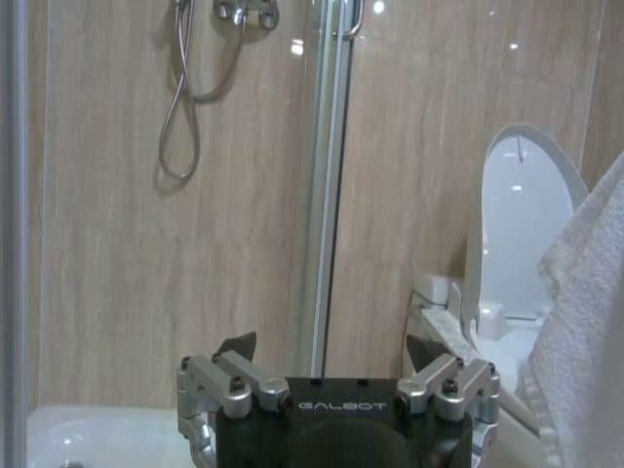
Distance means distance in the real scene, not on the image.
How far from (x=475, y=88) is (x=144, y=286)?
125.8 centimetres

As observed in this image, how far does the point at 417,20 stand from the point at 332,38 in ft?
1.909

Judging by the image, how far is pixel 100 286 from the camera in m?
0.960

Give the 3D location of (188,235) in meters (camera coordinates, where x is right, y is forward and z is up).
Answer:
(-0.412, 1.005, -0.002)

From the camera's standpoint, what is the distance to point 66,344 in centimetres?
94.5

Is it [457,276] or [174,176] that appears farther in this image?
[457,276]

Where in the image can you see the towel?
(586,323)

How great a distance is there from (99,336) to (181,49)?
0.708m

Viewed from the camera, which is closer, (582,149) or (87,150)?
(87,150)

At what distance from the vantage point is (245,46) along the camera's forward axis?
40.17 inches

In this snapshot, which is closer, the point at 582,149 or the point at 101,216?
the point at 101,216

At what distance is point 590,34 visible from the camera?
125.2 centimetres

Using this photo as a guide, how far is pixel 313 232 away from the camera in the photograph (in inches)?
29.32

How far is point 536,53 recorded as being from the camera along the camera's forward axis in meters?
1.220

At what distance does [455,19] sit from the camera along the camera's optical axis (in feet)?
3.781

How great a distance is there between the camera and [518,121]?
1201 millimetres

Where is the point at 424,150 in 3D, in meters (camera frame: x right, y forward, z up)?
(0.384, 1.150, 0.228)

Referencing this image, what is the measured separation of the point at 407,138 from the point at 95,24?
40.27 inches
